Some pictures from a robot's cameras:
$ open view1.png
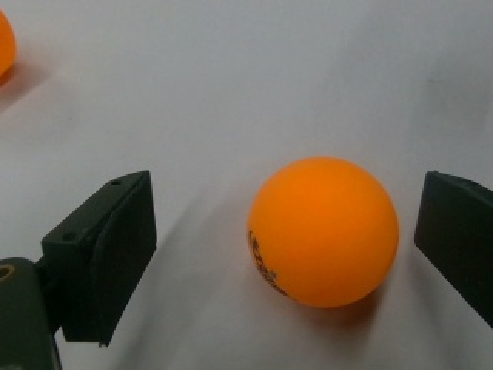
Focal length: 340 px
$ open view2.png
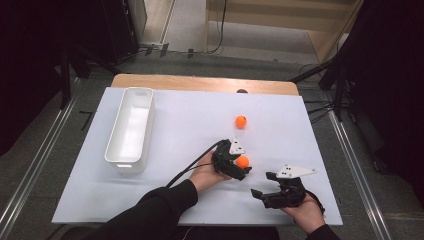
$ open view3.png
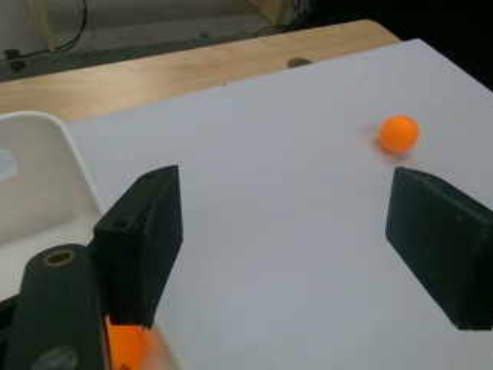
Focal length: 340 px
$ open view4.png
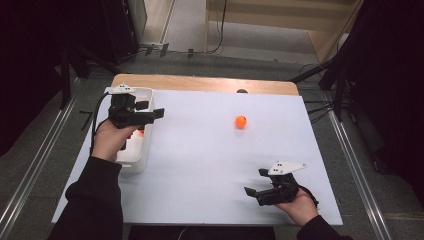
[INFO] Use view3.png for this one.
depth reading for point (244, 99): 0.383m.
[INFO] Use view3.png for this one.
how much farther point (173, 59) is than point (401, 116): 0.079m.
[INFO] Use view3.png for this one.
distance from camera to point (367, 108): 0.418m.
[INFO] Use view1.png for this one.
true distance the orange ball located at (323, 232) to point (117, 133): 0.097m.
